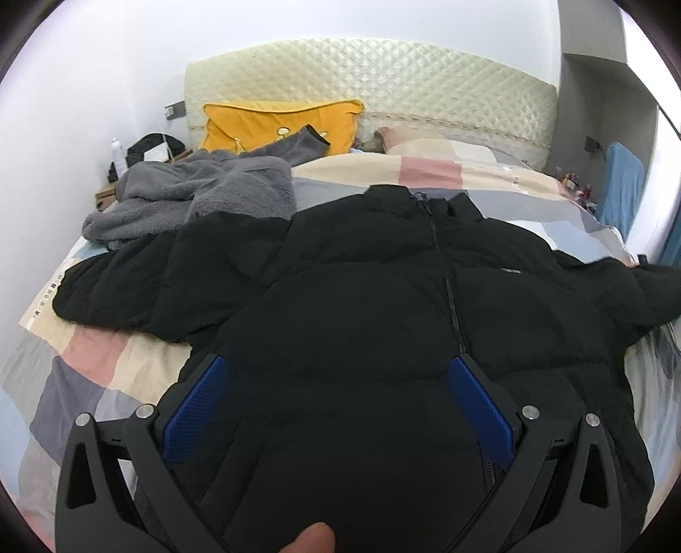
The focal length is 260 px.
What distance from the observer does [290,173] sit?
57.8cm

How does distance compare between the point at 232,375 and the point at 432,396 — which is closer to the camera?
the point at 432,396

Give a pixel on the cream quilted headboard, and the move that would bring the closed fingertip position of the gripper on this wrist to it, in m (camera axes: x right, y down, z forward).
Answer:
[426, 81], offset (0.356, -0.832, 0.648)

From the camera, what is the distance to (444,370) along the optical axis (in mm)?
207

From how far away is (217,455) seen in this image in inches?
6.17

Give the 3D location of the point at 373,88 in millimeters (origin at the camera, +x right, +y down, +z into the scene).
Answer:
(141, -759, 826)

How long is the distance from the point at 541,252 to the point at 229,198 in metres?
0.536

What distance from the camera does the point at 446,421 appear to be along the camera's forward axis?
16.5cm

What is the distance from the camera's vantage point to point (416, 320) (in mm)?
255

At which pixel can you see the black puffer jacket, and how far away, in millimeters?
[362, 298], 281 millimeters

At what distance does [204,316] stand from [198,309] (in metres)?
0.013

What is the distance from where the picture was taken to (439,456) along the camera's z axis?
0.141m

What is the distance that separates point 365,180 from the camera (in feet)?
1.993

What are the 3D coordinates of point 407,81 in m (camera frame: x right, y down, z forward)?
(0.279, -0.794, 0.791)

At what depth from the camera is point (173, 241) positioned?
33.0 cm

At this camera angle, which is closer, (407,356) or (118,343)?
(407,356)

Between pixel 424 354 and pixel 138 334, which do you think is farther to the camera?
pixel 138 334

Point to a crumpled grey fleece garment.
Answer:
[192, 200]

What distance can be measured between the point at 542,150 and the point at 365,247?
1239mm

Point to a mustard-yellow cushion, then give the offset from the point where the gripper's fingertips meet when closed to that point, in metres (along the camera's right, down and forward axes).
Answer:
(277, 123), offset (-0.221, -0.611, 0.692)

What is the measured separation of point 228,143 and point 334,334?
90.1 centimetres
